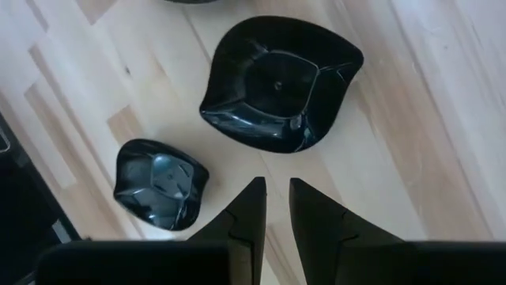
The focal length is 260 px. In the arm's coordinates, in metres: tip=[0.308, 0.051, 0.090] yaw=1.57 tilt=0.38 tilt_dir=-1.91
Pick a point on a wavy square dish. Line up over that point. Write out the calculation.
Wavy square dish: at (278, 83)
Spot straight below the gripper: (303, 152)
Offset right in the picture ≈ -0.017 m
Offset up in the picture ≈ 0.042 m
Picture right, in the arm's axes = (cos(yaw), sin(yaw)) = (cos(1.57), sin(1.57)) = (0.001, 1.000)
Picture up, in the arm's axes = (-sin(yaw), cos(yaw)) = (-1.000, 0.001)
Move = offset right × picture right + offset up × picture up = -0.017 × (0.001, 1.000) + 0.042 × (-1.000, 0.001) = (-0.042, -0.017) m
New position = tip + move = (0.308, 0.051) + (-0.042, -0.017) = (0.266, 0.034) m
Length of the move = √((-0.042)² + (-0.017)²) = 0.045 m
Lined up before the move (within 0.02 m)? 0.045 ≥ 0.02, so no
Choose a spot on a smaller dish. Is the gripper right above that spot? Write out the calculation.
Smaller dish: at (160, 184)
Spot straight below the gripper: (303, 152)
Offset right in the picture ≈ -0.125 m
Offset up in the picture ≈ -0.045 m
Picture right, in the arm's axes = (cos(yaw), sin(yaw)) = (cos(1.57), sin(1.57)) = (0.001, 1.000)
Picture up, in the arm's axes = (-sin(yaw), cos(yaw)) = (-1.000, 0.001)
Move = offset right × picture right + offset up × picture up = -0.125 × (0.001, 1.000) + (-0.045) × (-1.000, 0.001) = (0.045, -0.125) m
New position = tip + move = (0.308, 0.051) + (0.045, -0.125) = (0.353, -0.074) m
Length of the move = √(0.045² + (-0.125)²) = 0.133 m
Lined up (within 0.02 m)? 0.133 ≥ 0.02, so no
